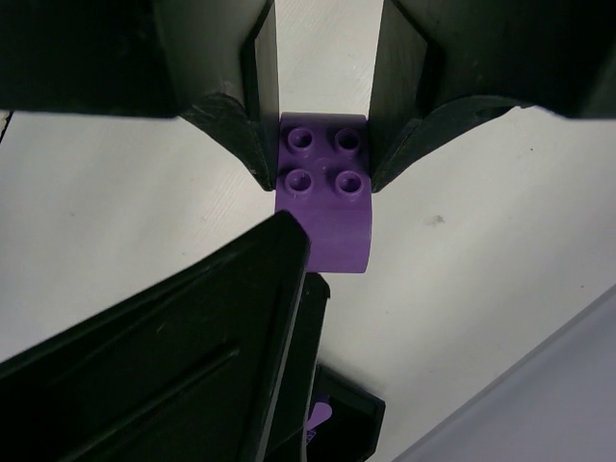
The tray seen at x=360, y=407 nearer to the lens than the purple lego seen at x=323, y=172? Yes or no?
No.

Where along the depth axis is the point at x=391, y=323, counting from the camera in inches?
Around 19.9 in.

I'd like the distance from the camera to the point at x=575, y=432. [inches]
Around 18.3 in.

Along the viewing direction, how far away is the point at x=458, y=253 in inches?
Around 18.3 in.

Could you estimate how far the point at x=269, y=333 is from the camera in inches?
Around 3.5 in.

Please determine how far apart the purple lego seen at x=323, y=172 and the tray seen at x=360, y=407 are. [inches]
Around 18.9 in.

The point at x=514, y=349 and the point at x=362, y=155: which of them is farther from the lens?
The point at x=514, y=349.

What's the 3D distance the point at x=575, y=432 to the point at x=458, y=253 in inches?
Around 10.6 in.

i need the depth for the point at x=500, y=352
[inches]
Around 21.0 in.

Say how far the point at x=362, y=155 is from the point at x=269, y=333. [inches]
Around 2.6 in.

